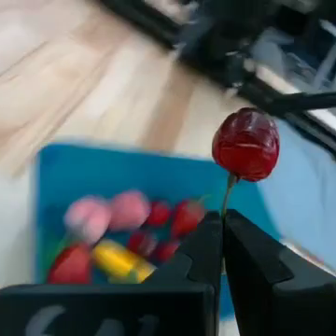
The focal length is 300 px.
Is the dark red cherry at pixel 246,144 or is the spot at 139,71 the farther one from the camera?
Answer: the spot at 139,71
Is the spot at 310,26 or is the spot at 68,304 the farther one from the camera?
Answer: the spot at 310,26
Is the spot at 98,152 or is the spot at 295,230 the farther one from the camera?
Answer: the spot at 295,230
Say how far the dark red cherry at pixel 246,144 is from the spot at 310,26.
Answer: roughly 0.242 m
